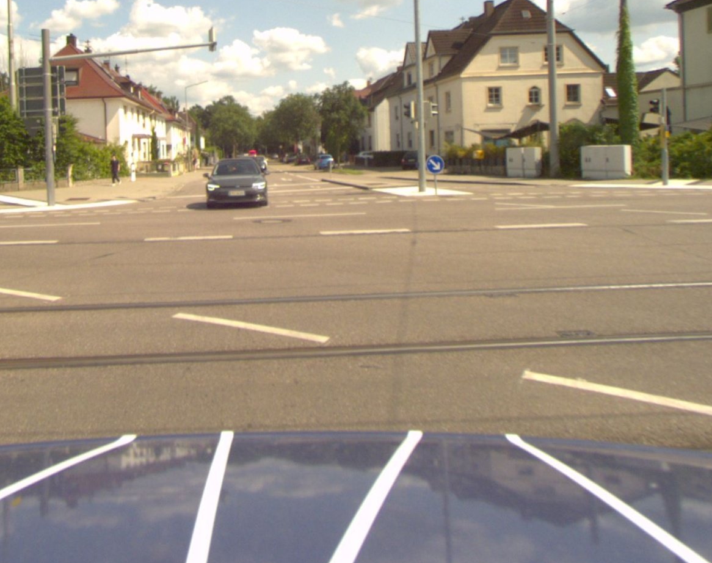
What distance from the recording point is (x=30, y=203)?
758 inches

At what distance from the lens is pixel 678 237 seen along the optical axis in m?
9.78

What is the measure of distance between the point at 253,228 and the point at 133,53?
11212 millimetres

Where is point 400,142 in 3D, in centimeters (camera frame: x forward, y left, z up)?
(6142, -449, 1498)

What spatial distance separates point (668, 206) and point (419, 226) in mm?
6417

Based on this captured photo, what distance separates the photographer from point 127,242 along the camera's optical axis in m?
9.46

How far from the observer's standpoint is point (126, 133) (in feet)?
129

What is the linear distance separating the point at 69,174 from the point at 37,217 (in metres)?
14.2

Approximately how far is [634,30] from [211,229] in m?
23.2

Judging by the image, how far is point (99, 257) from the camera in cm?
806

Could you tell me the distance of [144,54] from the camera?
17.7 meters

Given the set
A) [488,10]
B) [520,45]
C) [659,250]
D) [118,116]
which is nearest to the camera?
[659,250]

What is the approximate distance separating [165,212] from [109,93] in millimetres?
27422

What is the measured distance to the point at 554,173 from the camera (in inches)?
1115

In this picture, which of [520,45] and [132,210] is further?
[520,45]

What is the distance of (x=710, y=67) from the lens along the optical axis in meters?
38.4

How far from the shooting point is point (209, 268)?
25.1 ft

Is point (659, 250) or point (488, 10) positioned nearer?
point (659, 250)

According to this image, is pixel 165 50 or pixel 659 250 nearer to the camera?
pixel 659 250

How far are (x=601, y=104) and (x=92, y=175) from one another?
122 feet

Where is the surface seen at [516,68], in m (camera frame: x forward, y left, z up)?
(43.18, -11.72, 15.94)

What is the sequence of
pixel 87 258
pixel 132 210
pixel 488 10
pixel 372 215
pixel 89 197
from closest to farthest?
pixel 87 258, pixel 372 215, pixel 132 210, pixel 89 197, pixel 488 10

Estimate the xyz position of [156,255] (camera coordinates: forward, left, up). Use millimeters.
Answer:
(8351, 3125, 333)
